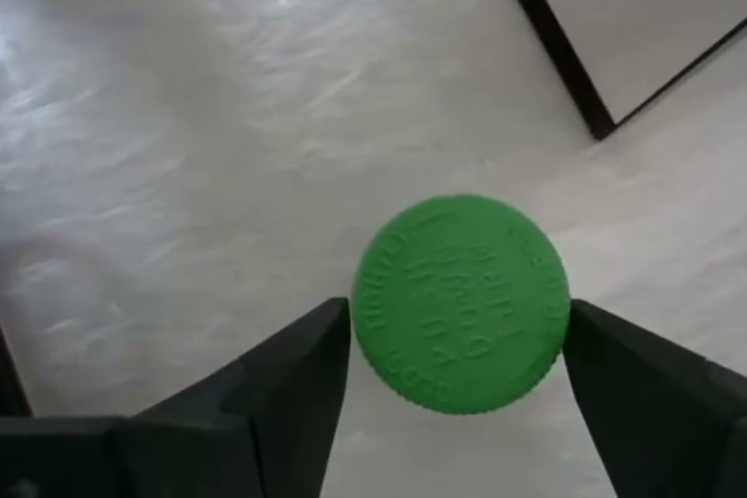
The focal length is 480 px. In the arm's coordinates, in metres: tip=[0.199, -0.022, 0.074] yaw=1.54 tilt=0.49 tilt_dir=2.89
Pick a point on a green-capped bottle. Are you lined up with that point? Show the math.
Green-capped bottle: at (464, 321)
Spot straight below the gripper: (458, 318)
Error right in the picture ~ -0.002 m
Error up in the picture ~ 0.000 m
Picture right, in the arm's axes = (cos(yaw), sin(yaw)) = (cos(1.54), sin(1.54)) = (0.031, 1.000)
Picture up, in the arm's axes = (-sin(yaw), cos(yaw)) = (-1.000, 0.031)
Move = error right * picture right + error up * picture up = -0.002 * (0.031, 1.000) + 0.000 * (-1.000, 0.031) = (0.000, -0.002) m
Goal = tip + move = (0.199, -0.022) + (0.000, -0.002) = (0.199, -0.024) m
Length of the move = sqrt(0.000**2 + (-0.002)**2) = 0.002 m
Lined up (within 0.02 m)? 0.002 < 0.02, so yes
